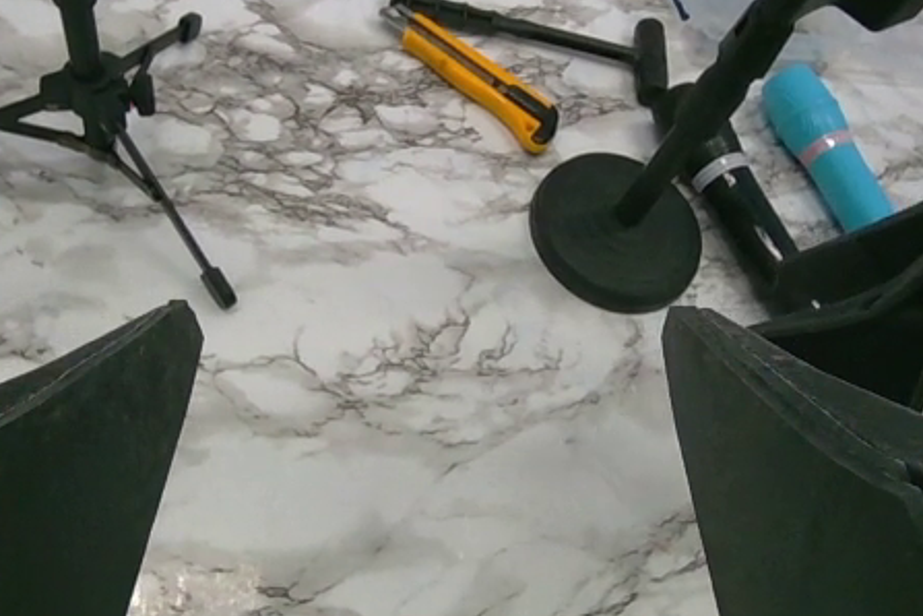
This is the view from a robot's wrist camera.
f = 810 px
Ignoring sideways offset, the tripod near [96, 87] is ahead of the fingertips along the gripper's axis by 22 centimetres.
Along the tool axis, the round-based stand near [626, 269] sits beyond the tool tip by 20 centimetres.
Compared with the fingertips, the round-based stand near [626, 269] sits off to the side by 10 centimetres to the right.
